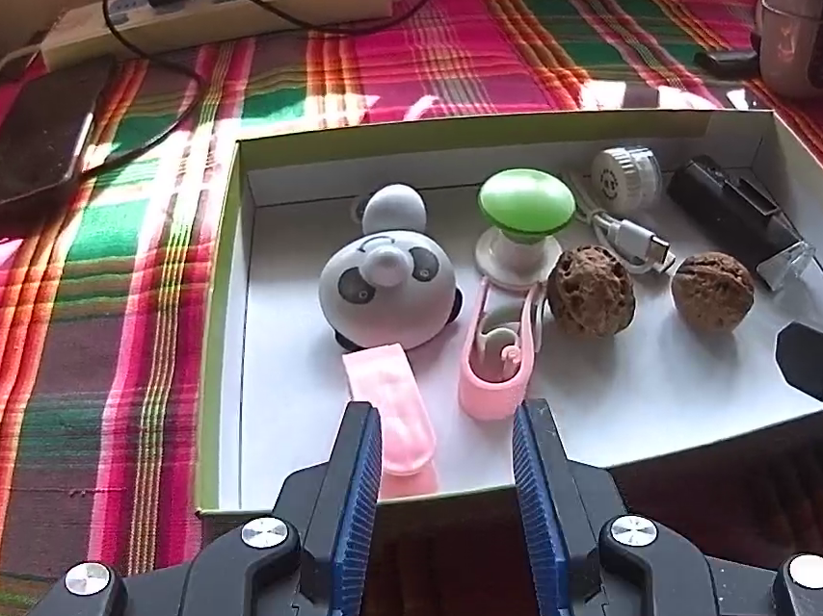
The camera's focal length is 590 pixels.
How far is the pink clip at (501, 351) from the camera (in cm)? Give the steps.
Physical size ≈ 2.1 cm
Opposite edges: (464, 347), (534, 356)
Size in pixels = √((534 − 464)² + (356 − 347)²) = 71 px
Distance = focal length × physical size ÷ size in pixels = 590 × 2.1 ÷ 71 = 17.5 cm
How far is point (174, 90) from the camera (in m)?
0.318
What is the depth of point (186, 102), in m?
0.306
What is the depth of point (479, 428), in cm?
17.5
